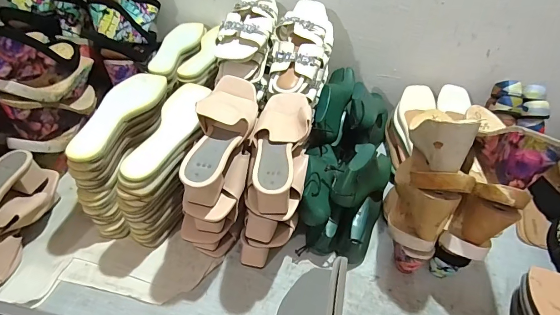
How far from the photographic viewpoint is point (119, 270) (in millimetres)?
624

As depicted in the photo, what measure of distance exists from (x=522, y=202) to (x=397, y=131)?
0.393 m

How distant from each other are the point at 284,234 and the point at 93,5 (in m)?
0.597

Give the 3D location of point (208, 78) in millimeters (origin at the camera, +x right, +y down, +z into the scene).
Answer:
(-157, -173, 770)

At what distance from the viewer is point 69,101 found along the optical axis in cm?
73.6

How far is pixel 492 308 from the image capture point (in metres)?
0.618

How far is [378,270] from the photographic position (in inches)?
26.11

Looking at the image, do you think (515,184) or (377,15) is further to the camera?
(377,15)

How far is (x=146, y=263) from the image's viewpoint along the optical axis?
633mm

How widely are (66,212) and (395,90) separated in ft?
2.644

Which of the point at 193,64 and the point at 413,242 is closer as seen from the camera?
the point at 413,242

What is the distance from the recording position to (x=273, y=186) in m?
0.472

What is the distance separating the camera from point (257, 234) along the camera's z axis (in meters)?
0.579

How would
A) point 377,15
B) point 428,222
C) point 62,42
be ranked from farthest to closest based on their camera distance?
point 377,15 > point 62,42 > point 428,222

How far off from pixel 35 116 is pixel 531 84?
1.028 metres

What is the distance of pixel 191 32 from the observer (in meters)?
0.861

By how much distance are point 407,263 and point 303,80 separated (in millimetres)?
390

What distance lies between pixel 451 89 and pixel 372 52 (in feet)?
0.681

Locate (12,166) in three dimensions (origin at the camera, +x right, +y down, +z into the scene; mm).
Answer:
(-458, 15, 601)

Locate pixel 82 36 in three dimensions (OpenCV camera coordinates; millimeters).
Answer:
(-445, -271, 788)

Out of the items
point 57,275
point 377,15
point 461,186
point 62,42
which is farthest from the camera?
point 377,15

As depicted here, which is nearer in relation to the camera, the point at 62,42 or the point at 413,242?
the point at 413,242

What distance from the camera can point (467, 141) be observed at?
46.6cm
